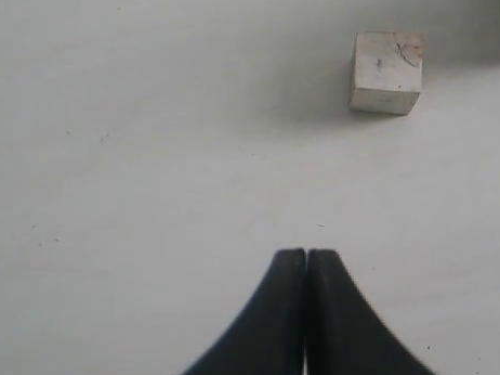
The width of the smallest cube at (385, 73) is 4 cm.
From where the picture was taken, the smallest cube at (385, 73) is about 32 cm away.
